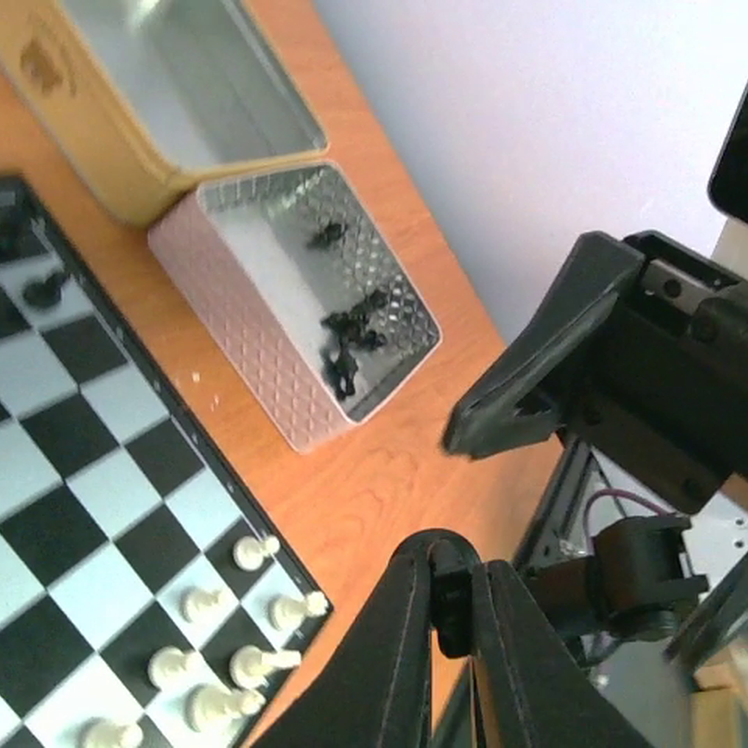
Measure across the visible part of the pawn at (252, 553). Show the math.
Actual span ≈ 2.1 cm
Opposite edges: (234, 553), (275, 553)
Apparent span = 275 − 234 = 41 px
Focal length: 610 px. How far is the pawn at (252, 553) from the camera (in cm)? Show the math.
Depth = focal length × actual span / apparent span = 610 × 2.1 / 41 = 31.2 cm
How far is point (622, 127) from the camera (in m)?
0.68
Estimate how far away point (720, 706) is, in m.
0.72
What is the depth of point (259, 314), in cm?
35.6
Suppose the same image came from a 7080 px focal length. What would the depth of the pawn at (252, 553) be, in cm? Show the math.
Depth = focal length × actual span / apparent span = 7080 × 2.1 / 41 = 362.6 cm
